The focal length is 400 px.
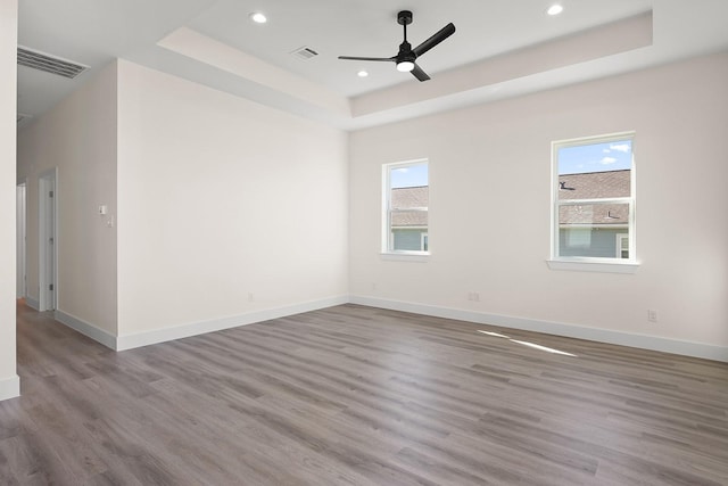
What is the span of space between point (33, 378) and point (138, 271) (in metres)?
1.28

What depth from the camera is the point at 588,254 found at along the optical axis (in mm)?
4660

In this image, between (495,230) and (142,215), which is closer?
(142,215)

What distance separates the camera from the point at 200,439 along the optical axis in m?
2.32

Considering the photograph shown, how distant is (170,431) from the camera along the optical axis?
7.89ft

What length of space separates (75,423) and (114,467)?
0.70 metres

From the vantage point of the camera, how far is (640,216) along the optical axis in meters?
4.22

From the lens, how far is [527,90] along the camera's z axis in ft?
15.8

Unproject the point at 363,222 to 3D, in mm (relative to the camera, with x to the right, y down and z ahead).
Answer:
(-10, -346, 6688)

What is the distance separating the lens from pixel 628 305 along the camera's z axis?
4285 mm

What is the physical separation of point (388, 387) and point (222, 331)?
257 centimetres

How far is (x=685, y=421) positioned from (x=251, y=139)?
514 centimetres

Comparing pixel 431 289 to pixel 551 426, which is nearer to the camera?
pixel 551 426

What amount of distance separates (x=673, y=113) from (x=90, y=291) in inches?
259

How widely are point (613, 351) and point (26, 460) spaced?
189 inches

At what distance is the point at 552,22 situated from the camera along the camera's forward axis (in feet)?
12.3

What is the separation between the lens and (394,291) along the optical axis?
626cm

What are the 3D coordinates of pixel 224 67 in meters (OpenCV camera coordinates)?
(-1.50, -1.88, 4.25)

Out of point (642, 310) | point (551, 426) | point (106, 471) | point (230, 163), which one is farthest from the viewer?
point (230, 163)

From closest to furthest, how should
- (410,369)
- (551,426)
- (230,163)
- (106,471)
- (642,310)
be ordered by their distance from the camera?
(106,471), (551,426), (410,369), (642,310), (230,163)

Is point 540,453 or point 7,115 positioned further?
point 7,115

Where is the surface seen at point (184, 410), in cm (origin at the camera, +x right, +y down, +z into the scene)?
(-122, 114, 270)

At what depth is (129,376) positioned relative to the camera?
3328 mm
